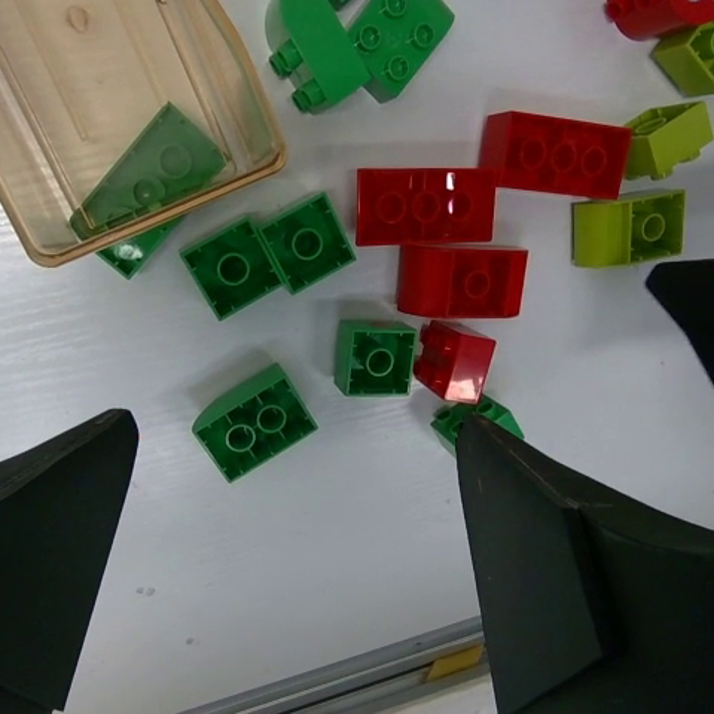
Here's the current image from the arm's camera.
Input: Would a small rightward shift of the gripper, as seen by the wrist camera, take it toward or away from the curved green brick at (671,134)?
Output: Toward.
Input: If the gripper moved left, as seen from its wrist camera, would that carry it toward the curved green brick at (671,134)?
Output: No.
